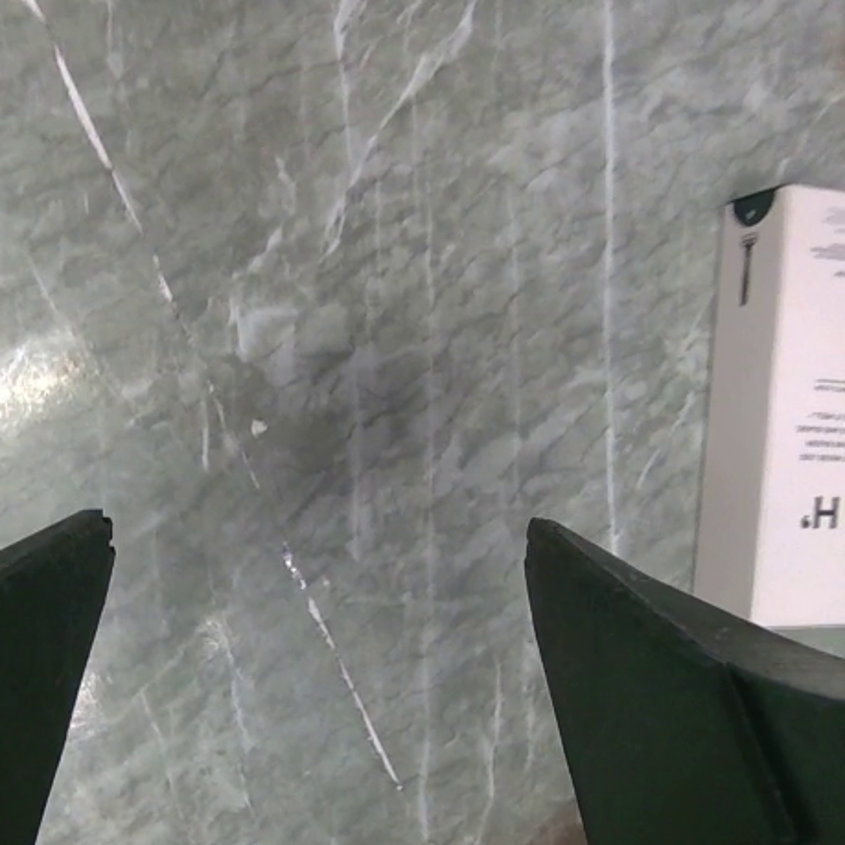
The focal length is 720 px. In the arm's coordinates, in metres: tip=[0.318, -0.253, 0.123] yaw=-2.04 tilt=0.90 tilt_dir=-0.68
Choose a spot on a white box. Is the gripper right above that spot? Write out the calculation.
White box: at (812, 258)
Going straight down, the gripper lands at: (251, 492)
Gap right in the image ≈ 0.201 m
Gap up in the image ≈ 0.088 m
Image right, in the arm's axes = (cos(yaw), sin(yaw)) = (cos(-2.04), sin(-2.04)) = (-0.452, -0.892)
Image up, in the arm's axes = (-sin(yaw), cos(yaw)) = (0.892, -0.452)
Move = gap right · image right + gap up · image up = 0.201 · (-0.452, -0.892) + 0.088 · (0.892, -0.452) = (-0.012, -0.219) m
New position = tip + move = (0.318, -0.253) + (-0.012, -0.219) = (0.306, -0.472) m
Length of the move = √((-0.012)² + (-0.219)²) = 0.219 m
Lined up (within 0.02 m)? 0.219 ≥ 0.02, so no
